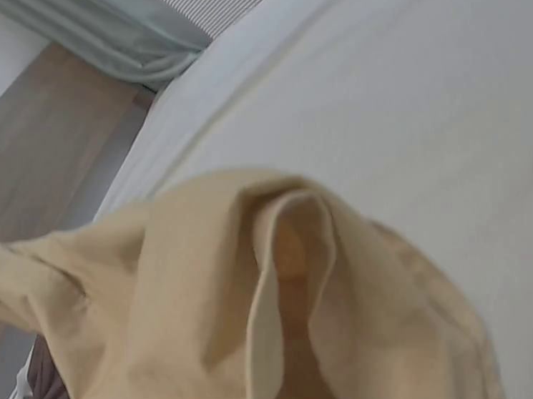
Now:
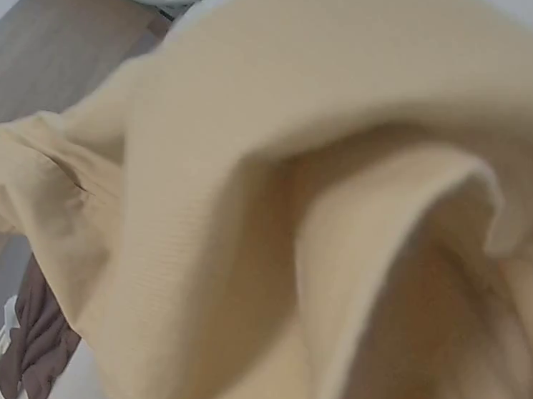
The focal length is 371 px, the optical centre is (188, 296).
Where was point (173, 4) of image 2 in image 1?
[155, 80]
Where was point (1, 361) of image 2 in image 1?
out of view
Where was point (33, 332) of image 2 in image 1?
out of view
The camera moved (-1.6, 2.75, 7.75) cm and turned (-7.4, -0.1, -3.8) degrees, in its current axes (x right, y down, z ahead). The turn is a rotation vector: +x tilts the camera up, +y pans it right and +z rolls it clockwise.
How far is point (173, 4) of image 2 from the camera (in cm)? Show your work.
In image 1: (155, 80)
Lens distortion: too large to triangulate
Estimated depth ≈ 105.7 cm
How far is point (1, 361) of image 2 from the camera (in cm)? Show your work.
In image 1: out of view, so can't triangulate
Estimated depth ≈ 53.9 cm
